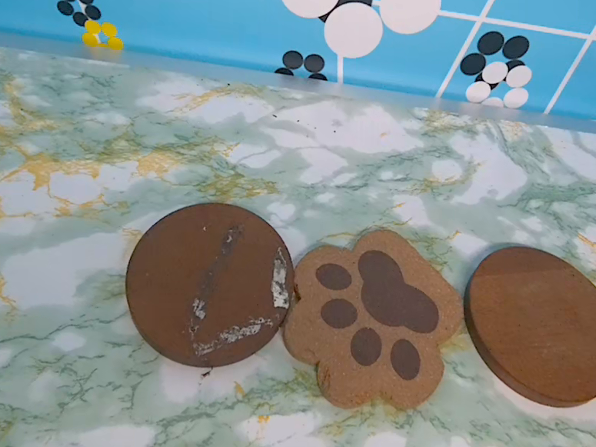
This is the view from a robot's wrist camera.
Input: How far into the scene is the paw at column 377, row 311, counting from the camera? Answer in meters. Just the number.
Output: 0.359
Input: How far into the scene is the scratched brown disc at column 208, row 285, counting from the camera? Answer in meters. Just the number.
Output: 0.349
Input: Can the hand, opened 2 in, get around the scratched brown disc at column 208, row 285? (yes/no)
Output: No
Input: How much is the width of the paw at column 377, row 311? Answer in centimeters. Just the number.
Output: 10.9
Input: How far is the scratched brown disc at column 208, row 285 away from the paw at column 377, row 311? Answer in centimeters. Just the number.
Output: 11.7
